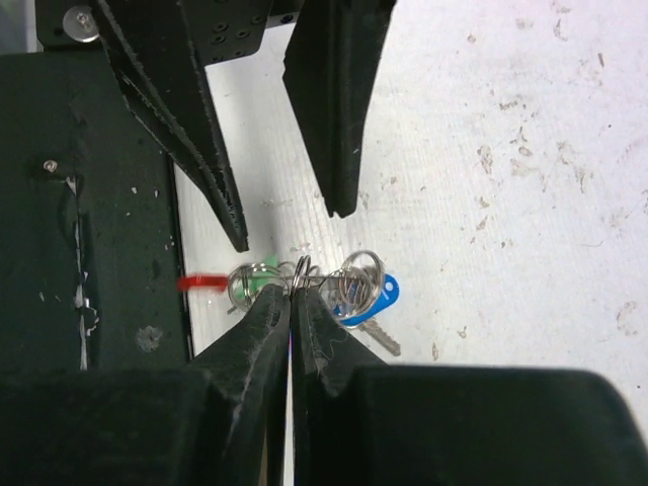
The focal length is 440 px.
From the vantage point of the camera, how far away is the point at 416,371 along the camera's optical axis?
0.04 meters

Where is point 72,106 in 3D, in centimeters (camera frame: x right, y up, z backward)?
(-17.5, 9.5, -29.4)

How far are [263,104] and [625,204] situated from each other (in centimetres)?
28.1

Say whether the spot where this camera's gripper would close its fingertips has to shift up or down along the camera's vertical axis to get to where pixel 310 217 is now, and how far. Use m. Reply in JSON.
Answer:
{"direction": "up", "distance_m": 0.036}

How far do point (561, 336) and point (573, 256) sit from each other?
59 millimetres

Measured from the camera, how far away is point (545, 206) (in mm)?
333

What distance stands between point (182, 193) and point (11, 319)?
132 mm

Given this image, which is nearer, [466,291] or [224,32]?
[224,32]

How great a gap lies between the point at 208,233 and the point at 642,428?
0.32 meters

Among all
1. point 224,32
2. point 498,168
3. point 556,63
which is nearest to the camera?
point 224,32

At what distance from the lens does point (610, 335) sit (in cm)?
31.9

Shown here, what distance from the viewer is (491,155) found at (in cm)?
33.5

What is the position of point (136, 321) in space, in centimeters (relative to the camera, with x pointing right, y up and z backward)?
(-12.0, -5.0, -27.4)

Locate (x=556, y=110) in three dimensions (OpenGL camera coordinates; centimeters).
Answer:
(18.0, 10.3, -35.1)

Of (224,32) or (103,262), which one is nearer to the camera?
(224,32)

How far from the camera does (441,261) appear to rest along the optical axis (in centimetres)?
31.2

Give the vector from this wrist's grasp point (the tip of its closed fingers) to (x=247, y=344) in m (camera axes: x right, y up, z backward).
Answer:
(-0.004, -0.003, 0.058)

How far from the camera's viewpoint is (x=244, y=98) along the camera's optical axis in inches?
12.42

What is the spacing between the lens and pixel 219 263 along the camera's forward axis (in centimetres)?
29.0

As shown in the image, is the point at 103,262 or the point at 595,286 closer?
the point at 103,262

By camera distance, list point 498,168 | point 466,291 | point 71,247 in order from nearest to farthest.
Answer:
1. point 71,247
2. point 466,291
3. point 498,168

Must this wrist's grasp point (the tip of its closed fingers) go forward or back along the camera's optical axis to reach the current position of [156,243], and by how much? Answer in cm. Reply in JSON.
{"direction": "forward", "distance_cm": 13.7}

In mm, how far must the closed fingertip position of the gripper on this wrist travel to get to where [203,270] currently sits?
154

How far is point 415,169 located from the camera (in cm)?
32.3

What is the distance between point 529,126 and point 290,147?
18.5 centimetres

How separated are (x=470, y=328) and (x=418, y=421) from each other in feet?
0.96

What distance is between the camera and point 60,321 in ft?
0.87
